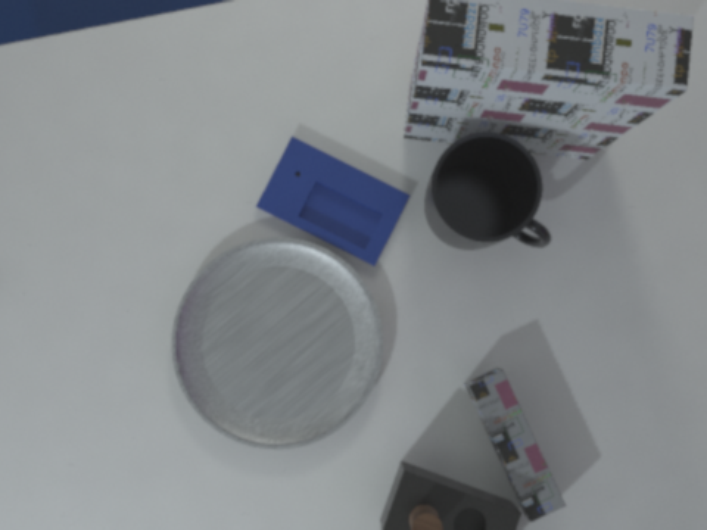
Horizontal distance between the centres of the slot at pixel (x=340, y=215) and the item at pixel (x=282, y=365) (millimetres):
133 mm
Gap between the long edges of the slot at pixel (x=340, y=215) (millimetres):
38 mm
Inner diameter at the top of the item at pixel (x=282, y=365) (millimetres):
191 mm
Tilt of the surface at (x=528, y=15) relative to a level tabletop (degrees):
0°
